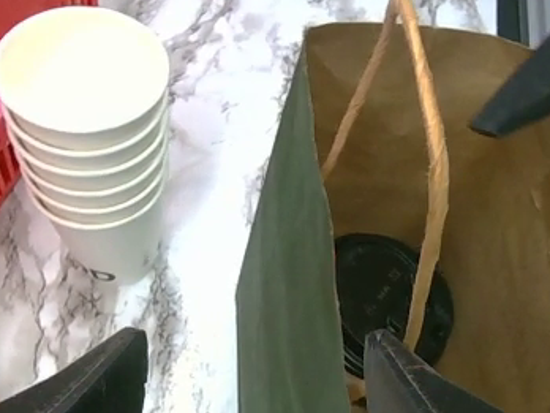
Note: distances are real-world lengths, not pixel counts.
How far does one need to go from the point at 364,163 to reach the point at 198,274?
8.61 inches

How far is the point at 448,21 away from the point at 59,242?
45.8 cm

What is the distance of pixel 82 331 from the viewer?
1.484 ft

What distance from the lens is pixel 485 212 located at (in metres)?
0.309

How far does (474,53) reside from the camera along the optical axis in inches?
10.51

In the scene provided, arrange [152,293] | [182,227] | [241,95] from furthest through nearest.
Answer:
[241,95], [182,227], [152,293]

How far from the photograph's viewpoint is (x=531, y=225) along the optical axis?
282 millimetres

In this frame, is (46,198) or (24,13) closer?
(46,198)

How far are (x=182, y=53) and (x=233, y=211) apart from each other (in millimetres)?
184

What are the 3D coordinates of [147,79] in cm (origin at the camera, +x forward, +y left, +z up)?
(33.2, 6.6, 6.5)

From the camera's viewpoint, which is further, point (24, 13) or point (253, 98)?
point (253, 98)

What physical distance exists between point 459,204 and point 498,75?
2.96 inches

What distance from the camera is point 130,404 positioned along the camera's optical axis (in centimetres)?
13.0

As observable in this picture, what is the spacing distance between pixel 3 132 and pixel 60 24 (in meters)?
0.140

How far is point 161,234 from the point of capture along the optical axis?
1.652 feet

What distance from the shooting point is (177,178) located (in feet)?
1.754

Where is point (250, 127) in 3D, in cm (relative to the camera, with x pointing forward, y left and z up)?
(57.1, 2.2, 7.0)

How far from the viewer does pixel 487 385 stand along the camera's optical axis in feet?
0.935

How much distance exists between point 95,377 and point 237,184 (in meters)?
0.431

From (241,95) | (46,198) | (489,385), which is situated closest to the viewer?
(489,385)

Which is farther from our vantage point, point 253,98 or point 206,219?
point 253,98

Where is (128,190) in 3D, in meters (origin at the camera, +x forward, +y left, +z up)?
(0.359, 0.084, 0.009)

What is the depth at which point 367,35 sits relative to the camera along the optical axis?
0.830 feet
